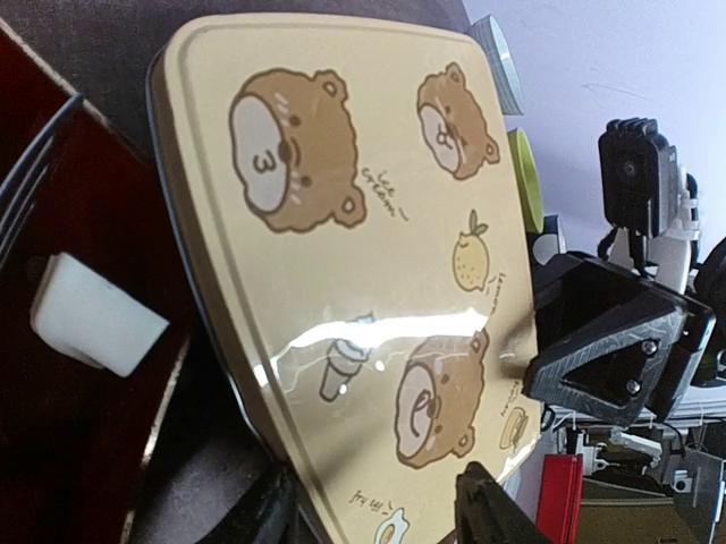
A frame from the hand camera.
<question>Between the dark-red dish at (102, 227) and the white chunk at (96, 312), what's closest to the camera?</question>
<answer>white chunk</answer>
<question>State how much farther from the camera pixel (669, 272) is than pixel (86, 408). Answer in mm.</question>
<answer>83</answer>
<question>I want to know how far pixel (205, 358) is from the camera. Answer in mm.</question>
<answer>109</answer>
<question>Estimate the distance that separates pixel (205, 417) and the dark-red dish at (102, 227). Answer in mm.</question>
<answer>64</answer>
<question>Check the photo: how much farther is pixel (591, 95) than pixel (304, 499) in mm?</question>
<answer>407</answer>
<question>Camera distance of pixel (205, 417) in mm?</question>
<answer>105</answer>
